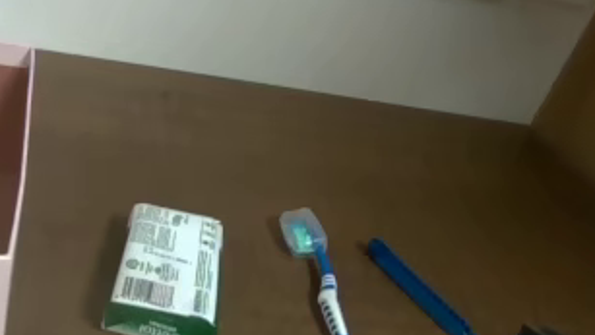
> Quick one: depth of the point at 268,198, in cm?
47.5 cm
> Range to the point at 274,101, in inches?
24.9 in
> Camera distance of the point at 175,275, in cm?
32.8 cm
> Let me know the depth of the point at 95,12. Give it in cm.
57.2 cm
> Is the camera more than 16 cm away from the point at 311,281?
yep
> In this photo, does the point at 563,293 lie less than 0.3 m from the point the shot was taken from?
nope
